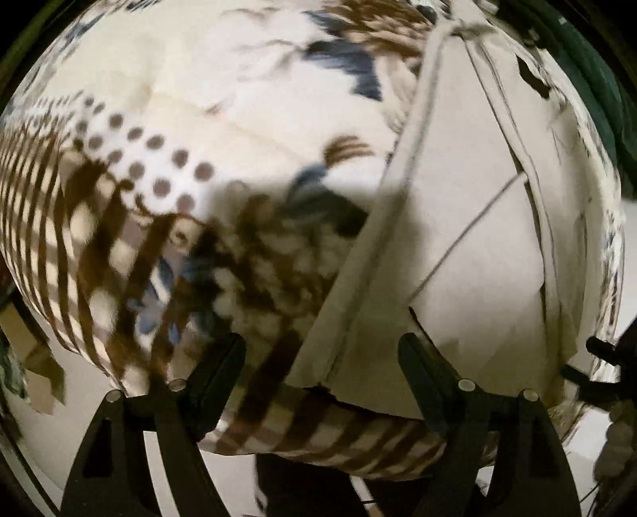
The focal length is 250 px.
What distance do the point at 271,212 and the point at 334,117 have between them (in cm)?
6.4

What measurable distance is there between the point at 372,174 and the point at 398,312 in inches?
2.95

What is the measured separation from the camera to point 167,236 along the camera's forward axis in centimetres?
10.4

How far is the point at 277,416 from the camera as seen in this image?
117 mm

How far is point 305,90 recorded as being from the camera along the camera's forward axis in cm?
11.2

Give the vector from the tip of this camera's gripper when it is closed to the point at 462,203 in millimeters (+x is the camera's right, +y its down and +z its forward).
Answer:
(88, -76, 1)

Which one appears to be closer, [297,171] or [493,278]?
[297,171]

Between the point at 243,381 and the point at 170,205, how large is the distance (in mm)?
98

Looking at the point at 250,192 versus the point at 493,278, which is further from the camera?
the point at 493,278

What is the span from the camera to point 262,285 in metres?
0.116

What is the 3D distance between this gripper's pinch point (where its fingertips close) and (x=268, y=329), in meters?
0.030

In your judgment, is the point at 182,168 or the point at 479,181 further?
the point at 479,181

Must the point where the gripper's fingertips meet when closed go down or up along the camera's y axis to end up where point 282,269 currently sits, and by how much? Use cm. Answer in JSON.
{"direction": "up", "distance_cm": 3.5}

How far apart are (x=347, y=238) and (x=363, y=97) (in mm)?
88

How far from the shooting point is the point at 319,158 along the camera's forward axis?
0.116 metres

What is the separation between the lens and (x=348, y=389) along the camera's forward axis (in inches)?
4.86

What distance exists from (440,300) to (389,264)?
0.128 feet

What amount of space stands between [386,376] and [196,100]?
191mm

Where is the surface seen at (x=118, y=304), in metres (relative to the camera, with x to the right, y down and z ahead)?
(-0.106, 0.019, 0.095)

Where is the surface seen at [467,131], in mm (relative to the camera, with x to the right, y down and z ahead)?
(105, -99, 132)

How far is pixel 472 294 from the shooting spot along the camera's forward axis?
0.439 ft

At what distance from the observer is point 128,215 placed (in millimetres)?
97

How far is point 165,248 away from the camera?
0.104m

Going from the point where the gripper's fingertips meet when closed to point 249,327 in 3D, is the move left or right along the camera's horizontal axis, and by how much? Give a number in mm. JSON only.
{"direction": "left", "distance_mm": 35}

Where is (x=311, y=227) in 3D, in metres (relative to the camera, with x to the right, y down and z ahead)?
(-0.005, -0.020, 0.118)
